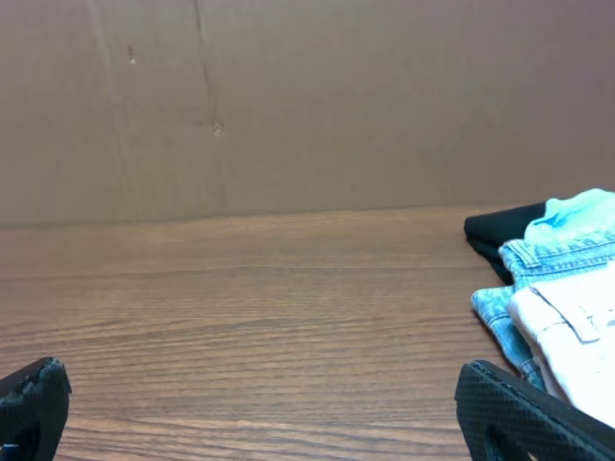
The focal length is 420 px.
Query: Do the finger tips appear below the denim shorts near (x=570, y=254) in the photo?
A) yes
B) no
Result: A
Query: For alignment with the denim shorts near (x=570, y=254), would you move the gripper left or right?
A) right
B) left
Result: A
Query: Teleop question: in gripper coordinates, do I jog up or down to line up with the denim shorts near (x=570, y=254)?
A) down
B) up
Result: A
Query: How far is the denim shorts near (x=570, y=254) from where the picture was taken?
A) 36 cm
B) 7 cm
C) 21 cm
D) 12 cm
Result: A
